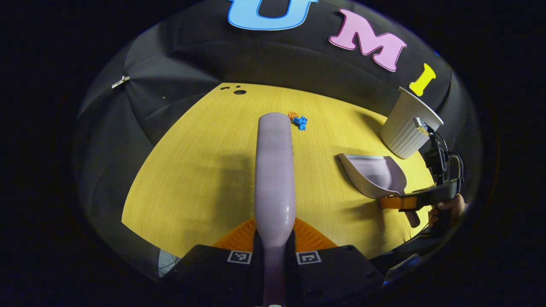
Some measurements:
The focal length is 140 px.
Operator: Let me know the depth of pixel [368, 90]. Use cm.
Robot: 47.2 cm
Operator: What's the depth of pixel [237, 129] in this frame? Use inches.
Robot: 13.4 in
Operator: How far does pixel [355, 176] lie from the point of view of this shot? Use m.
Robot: 0.265 m
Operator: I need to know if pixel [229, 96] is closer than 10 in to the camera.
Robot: nope
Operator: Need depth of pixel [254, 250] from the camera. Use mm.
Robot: 73 mm
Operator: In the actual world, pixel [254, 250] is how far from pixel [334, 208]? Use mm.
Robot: 212 mm
